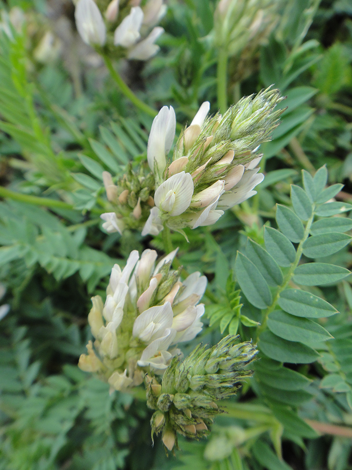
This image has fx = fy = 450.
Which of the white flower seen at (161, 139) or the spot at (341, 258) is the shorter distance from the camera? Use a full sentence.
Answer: Comparing the white flower seen at (161, 139) with the spot at (341, 258), the nearer to the camera is the white flower seen at (161, 139).
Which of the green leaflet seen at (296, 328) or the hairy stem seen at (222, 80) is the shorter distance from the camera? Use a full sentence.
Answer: Comparing the green leaflet seen at (296, 328) with the hairy stem seen at (222, 80), the nearer to the camera is the green leaflet.
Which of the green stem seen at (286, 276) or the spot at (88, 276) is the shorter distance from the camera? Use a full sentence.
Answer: Comparing the green stem seen at (286, 276) with the spot at (88, 276), the nearer to the camera is the green stem seen at (286, 276).
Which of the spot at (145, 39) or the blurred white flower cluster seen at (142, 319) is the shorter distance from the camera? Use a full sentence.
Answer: Comparing the spot at (145, 39) with the blurred white flower cluster seen at (142, 319), the nearer to the camera is the blurred white flower cluster seen at (142, 319).
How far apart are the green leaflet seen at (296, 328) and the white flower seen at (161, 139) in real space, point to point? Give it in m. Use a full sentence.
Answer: The distance of the green leaflet seen at (296, 328) from the white flower seen at (161, 139) is about 0.050 metres.
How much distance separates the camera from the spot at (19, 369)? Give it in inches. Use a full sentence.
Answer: The distance from the camera to the spot at (19, 369) is 5.9 inches.
